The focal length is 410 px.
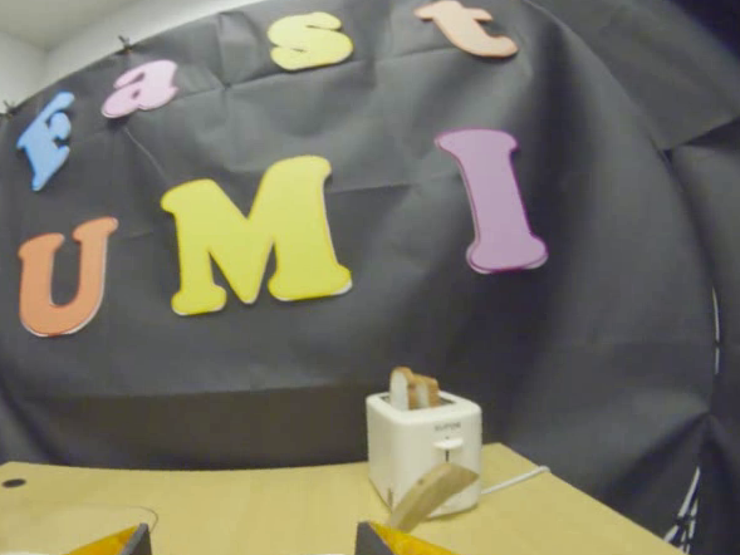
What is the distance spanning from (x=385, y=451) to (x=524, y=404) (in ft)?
1.091

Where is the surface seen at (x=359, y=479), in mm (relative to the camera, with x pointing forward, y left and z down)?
(619, 1, 374)

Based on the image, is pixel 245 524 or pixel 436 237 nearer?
pixel 245 524

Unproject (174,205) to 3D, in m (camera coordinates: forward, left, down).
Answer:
(0.765, 0.376, -0.184)

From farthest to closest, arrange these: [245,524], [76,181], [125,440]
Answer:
[76,181]
[125,440]
[245,524]

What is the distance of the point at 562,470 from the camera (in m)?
0.675

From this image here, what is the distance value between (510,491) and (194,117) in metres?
0.994

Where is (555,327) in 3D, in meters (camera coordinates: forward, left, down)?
(0.712, -0.349, 0.077)

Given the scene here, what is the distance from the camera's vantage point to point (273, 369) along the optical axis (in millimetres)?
700

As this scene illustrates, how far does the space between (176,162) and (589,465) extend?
1078 mm

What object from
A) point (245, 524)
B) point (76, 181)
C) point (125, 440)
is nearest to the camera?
point (245, 524)

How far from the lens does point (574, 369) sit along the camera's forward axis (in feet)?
2.300

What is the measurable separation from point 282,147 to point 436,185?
30.0 cm

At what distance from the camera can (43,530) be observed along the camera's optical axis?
12.99 inches

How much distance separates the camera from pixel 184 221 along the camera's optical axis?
757mm

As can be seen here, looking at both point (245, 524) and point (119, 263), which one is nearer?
point (245, 524)

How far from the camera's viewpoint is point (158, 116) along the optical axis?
31.88 inches

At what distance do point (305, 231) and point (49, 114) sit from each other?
895 mm

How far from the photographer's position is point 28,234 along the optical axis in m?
0.775

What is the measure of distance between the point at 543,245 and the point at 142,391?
32.54 inches

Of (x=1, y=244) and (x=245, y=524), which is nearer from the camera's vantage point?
(x=245, y=524)

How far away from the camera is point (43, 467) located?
627 mm

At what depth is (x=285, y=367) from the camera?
0.701m
